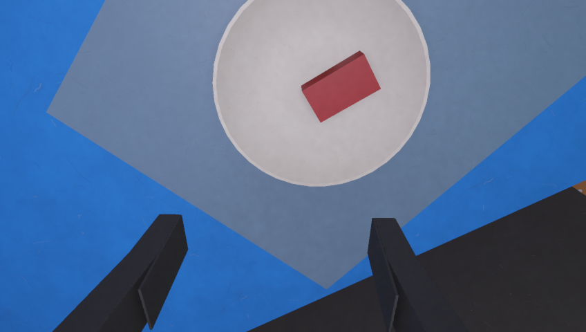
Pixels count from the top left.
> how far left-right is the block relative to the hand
right by 4.4cm
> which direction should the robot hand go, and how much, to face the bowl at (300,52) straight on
right by 0.9cm / up by 4.3cm
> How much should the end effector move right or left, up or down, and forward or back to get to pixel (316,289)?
right by 3.2cm / down by 26.0cm / forward by 20.7cm
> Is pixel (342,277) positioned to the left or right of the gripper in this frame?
right
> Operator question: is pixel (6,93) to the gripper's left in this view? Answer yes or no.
yes
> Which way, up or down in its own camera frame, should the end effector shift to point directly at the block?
up
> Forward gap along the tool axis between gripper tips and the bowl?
approx. 20.5cm
